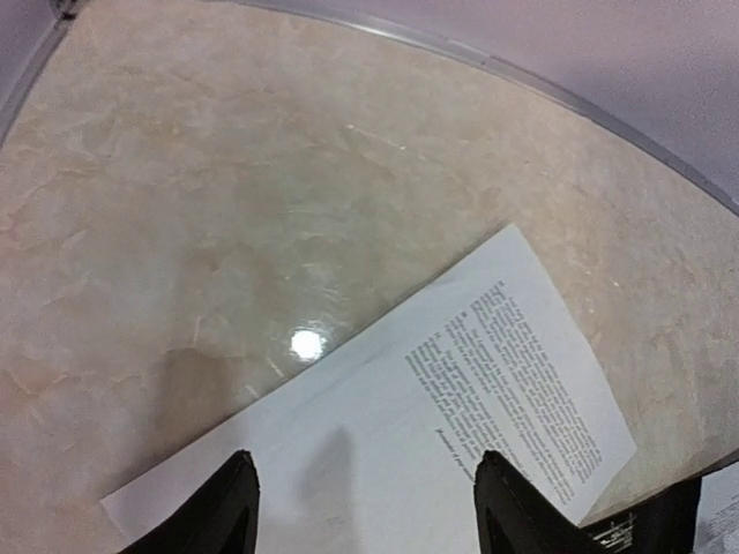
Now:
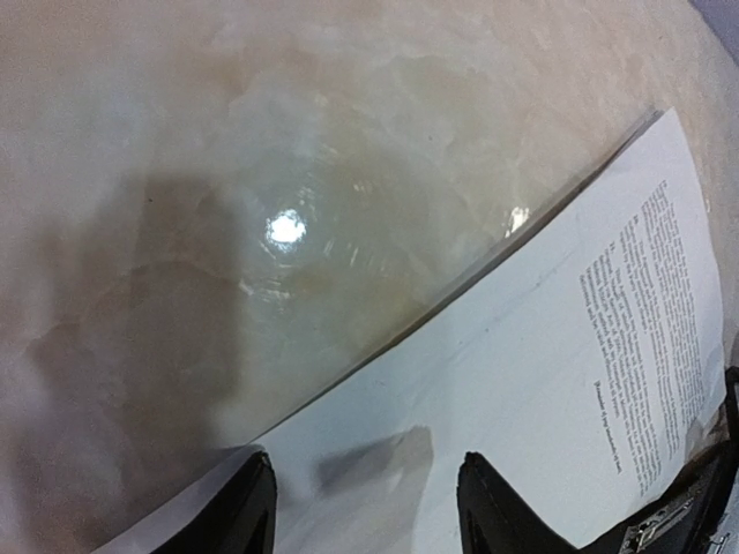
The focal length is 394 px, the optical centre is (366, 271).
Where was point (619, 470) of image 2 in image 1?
hidden
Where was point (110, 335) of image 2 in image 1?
[146, 383]
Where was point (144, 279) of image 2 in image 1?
[164, 358]
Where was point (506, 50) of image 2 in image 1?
[359, 222]
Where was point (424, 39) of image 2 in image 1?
[303, 229]
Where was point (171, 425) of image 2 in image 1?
[173, 430]
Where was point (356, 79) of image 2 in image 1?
[264, 259]
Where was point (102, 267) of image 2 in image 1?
[144, 351]
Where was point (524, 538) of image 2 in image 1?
on the gripper
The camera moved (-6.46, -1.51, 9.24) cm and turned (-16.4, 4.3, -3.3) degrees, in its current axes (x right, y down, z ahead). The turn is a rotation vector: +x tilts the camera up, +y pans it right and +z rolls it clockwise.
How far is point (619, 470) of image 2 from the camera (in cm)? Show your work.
Match in image 1: hidden, so can't triangulate
Estimated depth ≈ 15.1 cm
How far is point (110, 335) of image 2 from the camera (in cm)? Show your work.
Match in image 1: (146, 383)
Lens distortion: too large to triangulate
Estimated depth ≈ 8.0 cm
